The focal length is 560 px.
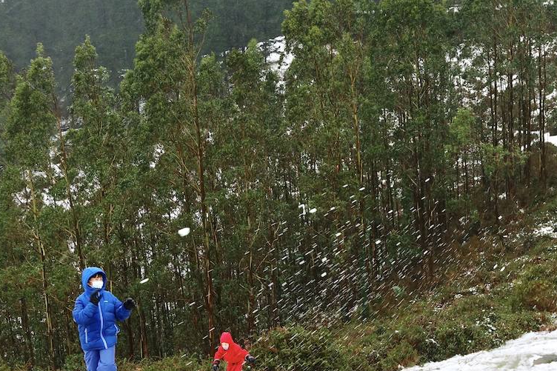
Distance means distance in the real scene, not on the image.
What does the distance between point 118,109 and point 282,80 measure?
30.9 ft

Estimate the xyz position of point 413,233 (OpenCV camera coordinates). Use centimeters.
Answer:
(724, 257, 2893)

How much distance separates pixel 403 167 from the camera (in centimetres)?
2810

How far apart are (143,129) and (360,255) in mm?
11136

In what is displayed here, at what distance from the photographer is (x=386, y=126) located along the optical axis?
2653 centimetres

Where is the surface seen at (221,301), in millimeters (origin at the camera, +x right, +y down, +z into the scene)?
(-2737, 5718, 27831)

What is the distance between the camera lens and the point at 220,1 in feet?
218

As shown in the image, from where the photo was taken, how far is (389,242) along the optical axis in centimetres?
2805

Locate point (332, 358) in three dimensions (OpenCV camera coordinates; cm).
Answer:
(125, 389, 1235)

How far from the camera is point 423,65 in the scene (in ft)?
89.9

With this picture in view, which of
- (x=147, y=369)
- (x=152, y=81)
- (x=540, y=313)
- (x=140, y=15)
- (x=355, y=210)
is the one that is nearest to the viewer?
(x=147, y=369)

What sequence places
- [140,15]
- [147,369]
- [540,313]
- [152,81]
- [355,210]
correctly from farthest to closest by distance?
1. [140,15]
2. [355,210]
3. [152,81]
4. [540,313]
5. [147,369]

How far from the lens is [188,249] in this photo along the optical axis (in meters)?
27.7

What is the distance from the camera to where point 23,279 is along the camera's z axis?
972 inches

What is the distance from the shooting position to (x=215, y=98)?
24.1 m

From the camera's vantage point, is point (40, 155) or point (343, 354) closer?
point (343, 354)

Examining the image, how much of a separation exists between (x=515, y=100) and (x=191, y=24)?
23004mm

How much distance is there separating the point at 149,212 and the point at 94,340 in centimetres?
2085

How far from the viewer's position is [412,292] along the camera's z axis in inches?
921

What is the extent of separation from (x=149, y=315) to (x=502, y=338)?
82.4 ft

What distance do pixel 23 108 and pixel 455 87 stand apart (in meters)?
21.7

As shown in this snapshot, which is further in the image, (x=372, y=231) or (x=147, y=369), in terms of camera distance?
(x=372, y=231)

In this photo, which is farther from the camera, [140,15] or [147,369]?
[140,15]
